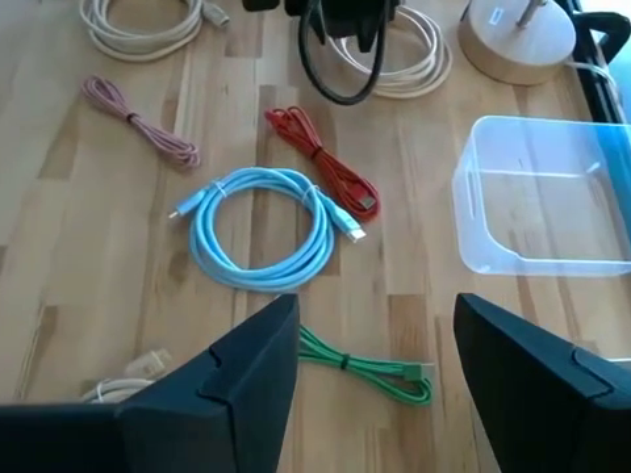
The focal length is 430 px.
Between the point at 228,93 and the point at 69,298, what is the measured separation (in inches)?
10.57

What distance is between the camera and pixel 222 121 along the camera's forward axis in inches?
18.81

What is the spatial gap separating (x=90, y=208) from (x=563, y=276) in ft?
1.583

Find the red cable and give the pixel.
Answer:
[324, 157]

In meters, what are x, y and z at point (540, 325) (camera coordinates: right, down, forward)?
(0.222, 0.087, 0.404)

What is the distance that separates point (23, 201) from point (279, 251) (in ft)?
0.833

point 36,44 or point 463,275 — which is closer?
point 463,275

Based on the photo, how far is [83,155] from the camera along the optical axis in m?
0.453

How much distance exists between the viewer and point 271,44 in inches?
20.69

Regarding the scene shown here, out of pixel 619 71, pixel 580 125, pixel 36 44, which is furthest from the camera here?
pixel 619 71

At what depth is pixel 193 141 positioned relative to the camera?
0.467 m

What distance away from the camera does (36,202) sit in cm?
43.1

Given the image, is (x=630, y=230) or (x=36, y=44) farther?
(x=36, y=44)

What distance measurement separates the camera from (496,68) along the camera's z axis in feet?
1.668

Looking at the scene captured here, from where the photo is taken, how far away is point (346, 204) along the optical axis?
433 mm

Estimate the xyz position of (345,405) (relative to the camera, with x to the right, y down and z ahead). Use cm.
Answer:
(2.6, 14.7, 37.0)

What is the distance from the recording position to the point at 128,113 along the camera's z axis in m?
0.461

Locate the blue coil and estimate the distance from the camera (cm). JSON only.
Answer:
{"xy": [264, 230], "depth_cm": 43.0}

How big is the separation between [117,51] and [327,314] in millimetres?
390
